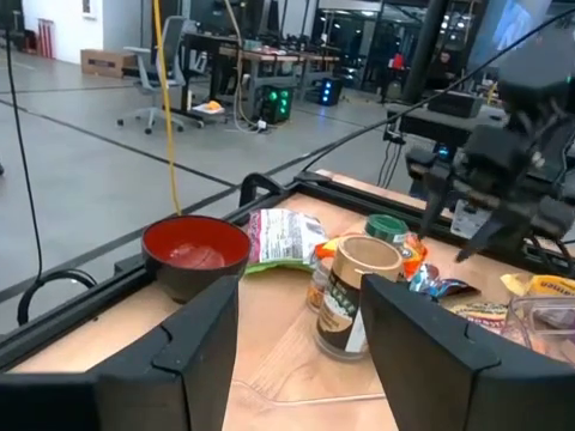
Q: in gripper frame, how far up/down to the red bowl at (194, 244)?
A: 0.121 m down.
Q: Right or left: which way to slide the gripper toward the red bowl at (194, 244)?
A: Left.
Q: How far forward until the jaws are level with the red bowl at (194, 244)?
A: Roughly 0.305 m.
